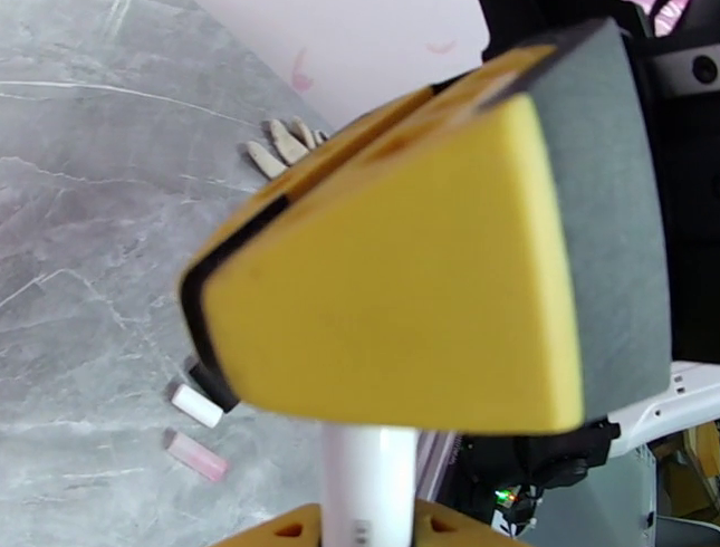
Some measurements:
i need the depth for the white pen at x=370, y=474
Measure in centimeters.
Close to 6.2 cm.
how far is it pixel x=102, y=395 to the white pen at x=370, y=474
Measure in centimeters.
Around 24.5 cm, point to point.
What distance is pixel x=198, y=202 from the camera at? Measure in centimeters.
I'd estimate 36.4 cm.
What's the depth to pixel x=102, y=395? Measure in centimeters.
The camera is 24.4 cm from pixel x=102, y=395.
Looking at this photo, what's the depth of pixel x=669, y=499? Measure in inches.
Around 64.7 in.
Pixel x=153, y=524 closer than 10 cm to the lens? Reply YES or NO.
NO.
